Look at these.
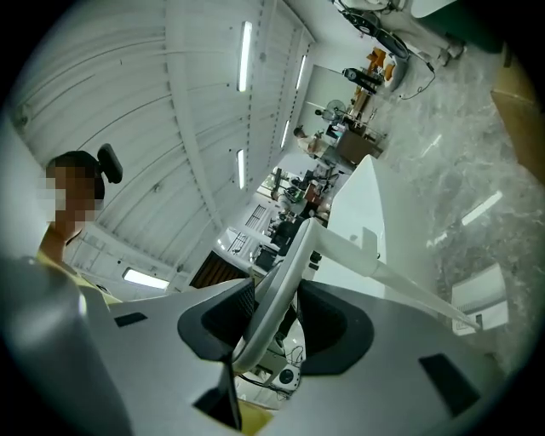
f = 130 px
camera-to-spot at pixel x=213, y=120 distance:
1.90 m
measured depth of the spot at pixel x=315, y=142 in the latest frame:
2.43 m
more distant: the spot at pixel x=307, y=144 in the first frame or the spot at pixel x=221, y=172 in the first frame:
the spot at pixel x=221, y=172 in the first frame
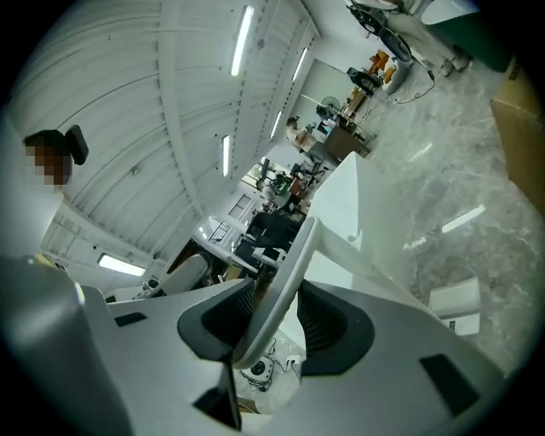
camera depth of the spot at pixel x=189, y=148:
2.06 m
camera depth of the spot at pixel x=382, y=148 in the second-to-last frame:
1.67 m
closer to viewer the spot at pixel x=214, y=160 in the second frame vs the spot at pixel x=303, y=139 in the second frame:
the spot at pixel x=303, y=139 in the second frame
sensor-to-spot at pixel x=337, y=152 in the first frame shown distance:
2.04 m
